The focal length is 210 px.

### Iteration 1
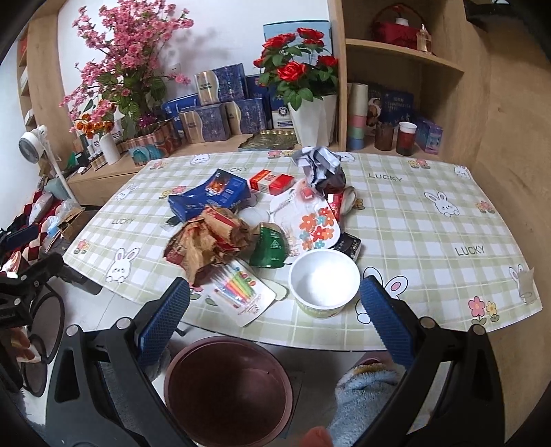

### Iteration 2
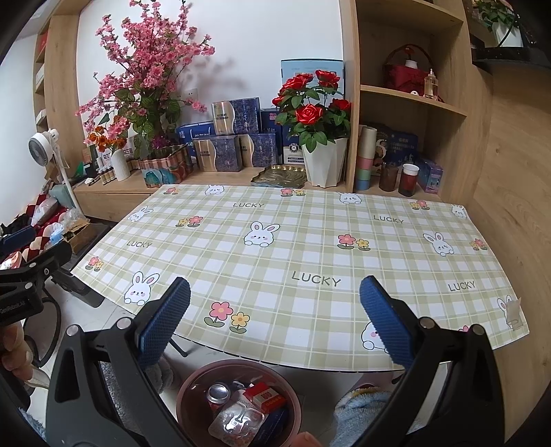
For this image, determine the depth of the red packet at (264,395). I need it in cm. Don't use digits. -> thirty-eight centimetres
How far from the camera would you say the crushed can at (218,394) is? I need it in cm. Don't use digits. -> thirty-seven centimetres
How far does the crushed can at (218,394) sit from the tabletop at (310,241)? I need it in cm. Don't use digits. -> forty-five centimetres
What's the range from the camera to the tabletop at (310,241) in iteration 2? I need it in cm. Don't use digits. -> forty-nine centimetres
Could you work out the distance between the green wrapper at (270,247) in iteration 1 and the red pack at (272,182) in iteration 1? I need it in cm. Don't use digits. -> nineteen centimetres
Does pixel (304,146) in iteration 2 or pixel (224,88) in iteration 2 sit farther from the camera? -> pixel (224,88) in iteration 2
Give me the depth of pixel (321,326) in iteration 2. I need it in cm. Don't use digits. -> thirty-one centimetres
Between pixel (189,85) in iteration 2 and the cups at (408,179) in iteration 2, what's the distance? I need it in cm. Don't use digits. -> one hundred eighteen centimetres
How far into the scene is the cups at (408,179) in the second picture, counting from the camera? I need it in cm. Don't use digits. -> sixty-seven centimetres
